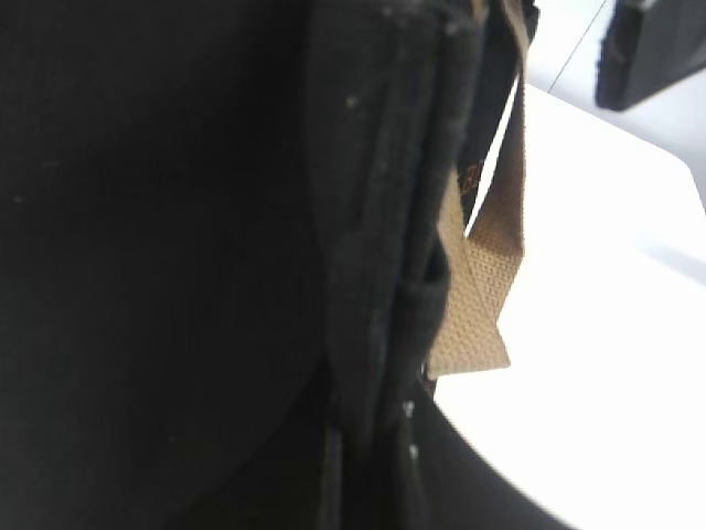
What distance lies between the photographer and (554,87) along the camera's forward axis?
2.286 feet

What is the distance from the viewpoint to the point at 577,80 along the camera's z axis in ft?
2.227

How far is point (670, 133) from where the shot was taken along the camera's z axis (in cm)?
68.7

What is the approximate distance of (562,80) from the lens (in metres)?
0.692

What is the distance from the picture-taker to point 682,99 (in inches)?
26.47

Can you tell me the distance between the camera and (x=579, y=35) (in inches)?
26.86
